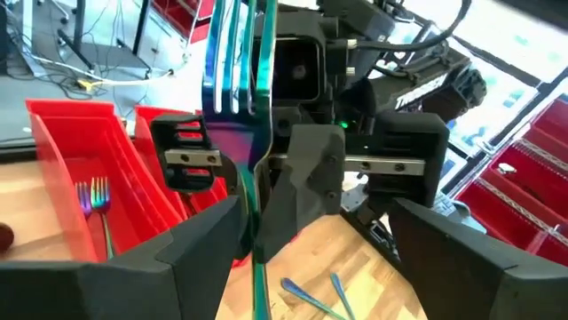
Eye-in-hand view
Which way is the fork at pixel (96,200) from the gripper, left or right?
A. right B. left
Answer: B.
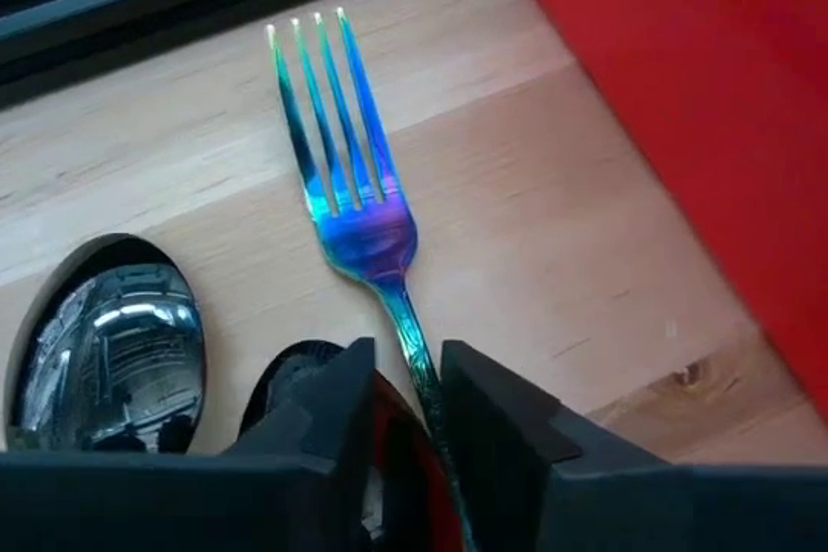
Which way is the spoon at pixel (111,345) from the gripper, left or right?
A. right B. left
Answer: B.
